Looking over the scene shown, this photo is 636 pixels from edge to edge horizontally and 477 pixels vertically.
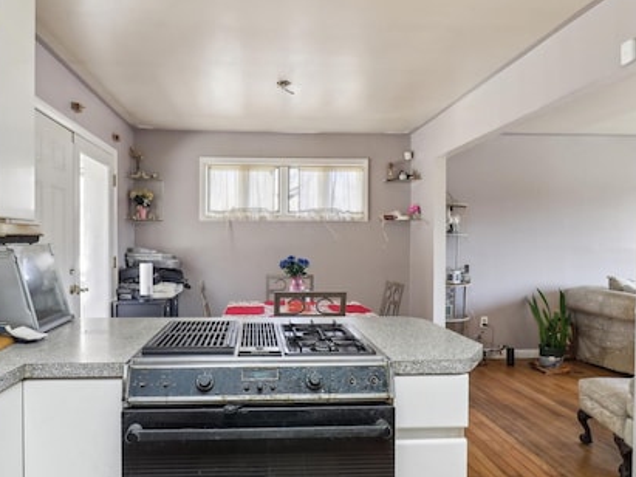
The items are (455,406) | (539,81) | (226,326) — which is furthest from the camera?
(539,81)

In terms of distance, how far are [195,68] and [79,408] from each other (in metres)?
2.61

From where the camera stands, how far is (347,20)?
8.61 feet

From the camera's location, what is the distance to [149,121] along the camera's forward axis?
460 centimetres

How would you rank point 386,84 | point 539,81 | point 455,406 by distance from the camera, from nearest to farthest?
point 455,406, point 539,81, point 386,84

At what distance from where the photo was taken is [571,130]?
17.4 ft

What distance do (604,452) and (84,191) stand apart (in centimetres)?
416

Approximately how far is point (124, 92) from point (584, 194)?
4.86m

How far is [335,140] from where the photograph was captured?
525 cm

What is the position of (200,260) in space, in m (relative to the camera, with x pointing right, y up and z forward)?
(-1.28, -0.25, 4.94)

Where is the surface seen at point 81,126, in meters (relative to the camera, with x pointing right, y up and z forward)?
(-1.72, 0.81, 3.29)

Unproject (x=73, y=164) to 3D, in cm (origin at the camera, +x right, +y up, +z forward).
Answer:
(-172, 51, 316)

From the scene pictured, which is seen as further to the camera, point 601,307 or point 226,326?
point 601,307

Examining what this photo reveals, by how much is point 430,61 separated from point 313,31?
93cm

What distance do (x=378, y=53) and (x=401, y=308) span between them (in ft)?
9.85

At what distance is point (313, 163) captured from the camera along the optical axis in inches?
203

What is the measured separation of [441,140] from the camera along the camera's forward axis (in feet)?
14.8

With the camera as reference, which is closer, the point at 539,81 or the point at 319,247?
the point at 539,81

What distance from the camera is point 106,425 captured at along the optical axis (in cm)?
123

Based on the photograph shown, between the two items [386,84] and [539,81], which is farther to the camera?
[386,84]

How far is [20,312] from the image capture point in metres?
1.47

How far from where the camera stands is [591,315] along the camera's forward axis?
16.2 ft

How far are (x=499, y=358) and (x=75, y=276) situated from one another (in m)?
4.34
